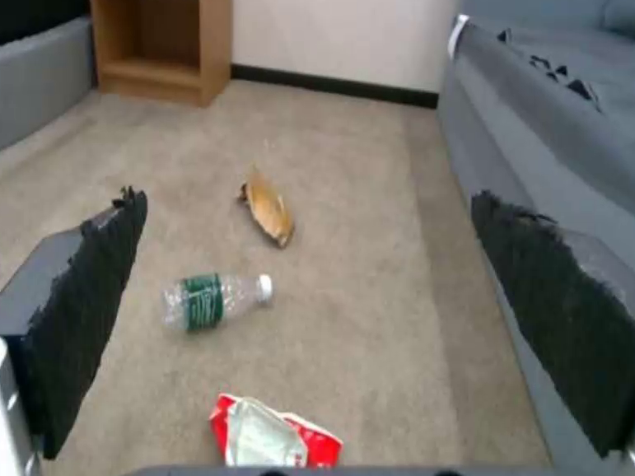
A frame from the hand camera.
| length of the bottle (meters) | 0.177 |
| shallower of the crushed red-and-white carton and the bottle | crushed red-and-white carton |
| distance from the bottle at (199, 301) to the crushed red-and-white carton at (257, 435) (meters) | 0.198 |
